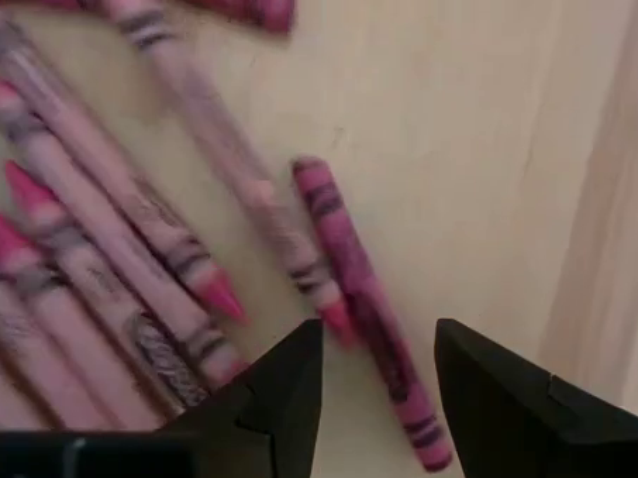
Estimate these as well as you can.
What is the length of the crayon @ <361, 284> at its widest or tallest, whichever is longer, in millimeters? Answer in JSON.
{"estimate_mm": 86}
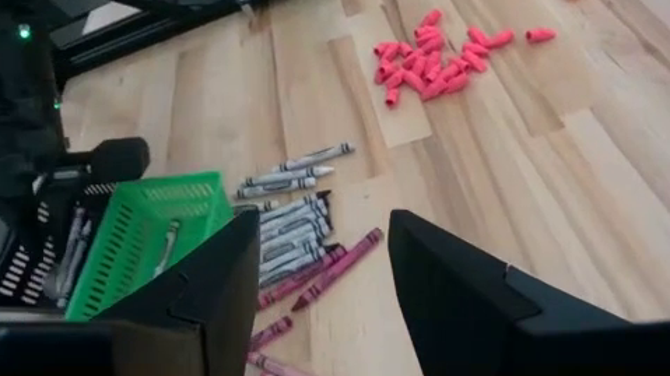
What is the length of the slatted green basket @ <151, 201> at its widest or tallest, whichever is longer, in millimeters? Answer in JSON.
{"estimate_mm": 135}
